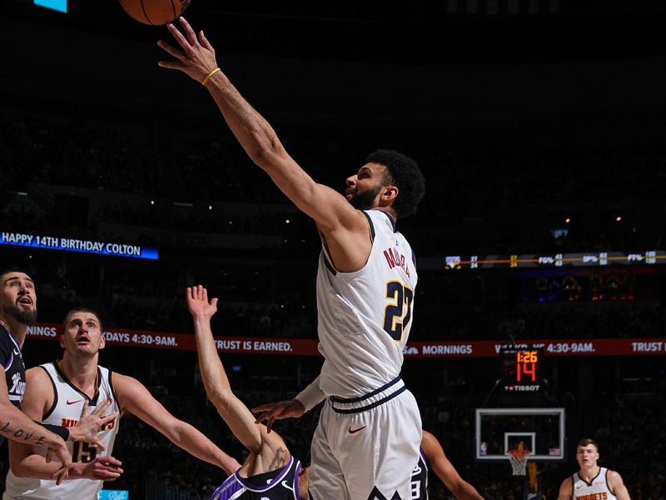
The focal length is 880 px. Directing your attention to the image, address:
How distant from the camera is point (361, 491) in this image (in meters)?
3.83

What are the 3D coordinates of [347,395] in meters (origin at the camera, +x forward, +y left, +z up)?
(3.97, -0.07, -0.65)

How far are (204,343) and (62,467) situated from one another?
115 cm

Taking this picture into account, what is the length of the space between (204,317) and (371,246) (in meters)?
1.80

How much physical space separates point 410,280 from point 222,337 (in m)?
24.0

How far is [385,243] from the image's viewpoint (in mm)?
4102

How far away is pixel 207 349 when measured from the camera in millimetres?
5426

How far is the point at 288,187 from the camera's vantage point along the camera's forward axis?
374 cm

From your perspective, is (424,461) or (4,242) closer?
(424,461)

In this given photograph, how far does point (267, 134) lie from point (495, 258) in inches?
988

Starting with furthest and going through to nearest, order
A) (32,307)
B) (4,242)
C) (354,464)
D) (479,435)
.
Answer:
(4,242)
(479,435)
(32,307)
(354,464)

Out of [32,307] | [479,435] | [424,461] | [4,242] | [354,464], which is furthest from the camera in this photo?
[4,242]

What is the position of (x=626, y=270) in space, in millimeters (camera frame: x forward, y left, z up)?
(30547, -10136, -704)

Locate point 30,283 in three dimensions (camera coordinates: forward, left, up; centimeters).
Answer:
(571, 196, -22)

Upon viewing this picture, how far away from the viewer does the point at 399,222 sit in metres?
30.8

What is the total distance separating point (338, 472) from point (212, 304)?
1.94m

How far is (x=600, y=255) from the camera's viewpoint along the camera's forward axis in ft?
90.4

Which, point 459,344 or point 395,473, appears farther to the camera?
point 459,344

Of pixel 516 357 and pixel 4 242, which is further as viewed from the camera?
pixel 4 242

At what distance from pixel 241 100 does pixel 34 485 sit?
272cm

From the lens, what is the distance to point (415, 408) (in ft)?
13.4

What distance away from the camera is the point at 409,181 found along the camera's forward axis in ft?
14.4

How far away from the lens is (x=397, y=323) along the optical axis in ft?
13.6
